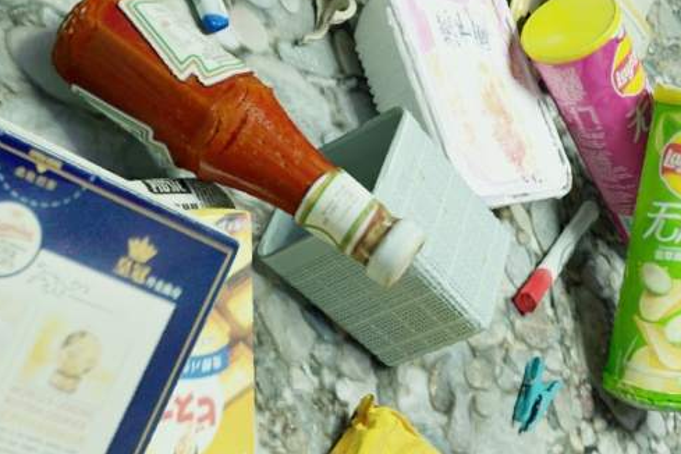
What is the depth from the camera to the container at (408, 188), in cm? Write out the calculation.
Edges: (320, 152), (500, 302)
Physical size across the line of sight ≈ 13.2 cm
Apparent size = √((500 − 320)² + (302 − 152)²) = 234 px
Focal length ≈ 1280 px
Distance from the camera = focal length × physical size / apparent size = 1280 × 13.2 / 234 = 72.2 cm
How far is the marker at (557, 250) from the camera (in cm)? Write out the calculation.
Edges: (594, 201), (519, 310)
Physical size across the line of sight ≈ 9.5 cm
Apparent size = √((594 − 519)² + (310 − 201)²) = 132 px
Distance from the camera = focal length × physical size / apparent size = 1280 × 9.5 / 132 = 92.1 cm
